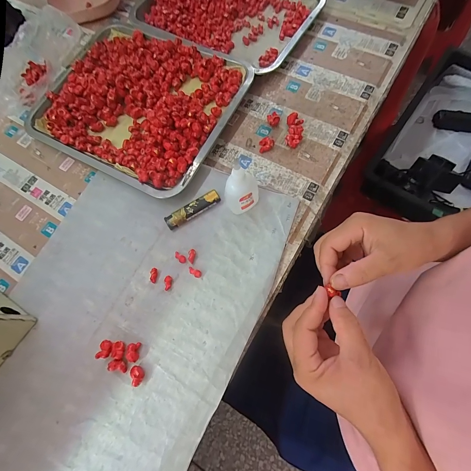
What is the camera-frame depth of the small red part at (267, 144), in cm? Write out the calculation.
Opposite edges: (266, 136), (266, 152)
Real span across the line of sight ≈ 2.3 cm
Apparent span = 152 − 136 = 16 px
Focal length ≈ 250 px
Distance = focal length × real span / apparent span = 250 × 2.3 / 16 = 35.9 cm
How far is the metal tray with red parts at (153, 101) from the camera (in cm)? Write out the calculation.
Opposite edges: (61, 73), (211, 147)
Real span across the line of sight ≈ 26.2 cm
Apparent span = √((211 − 61)² + (147 − 73)²) = 167 px
Distance = focal length × real span / apparent span = 250 × 26.2 / 167 = 39.2 cm
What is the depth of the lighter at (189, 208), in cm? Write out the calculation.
Opposite edges: (167, 225), (218, 193)
Real span across the line of sight ≈ 8.2 cm
Apparent span = √((218 − 167)² + (225 − 193)²) = 60 px
Distance = focal length × real span / apparent span = 250 × 8.2 / 60 = 34.2 cm
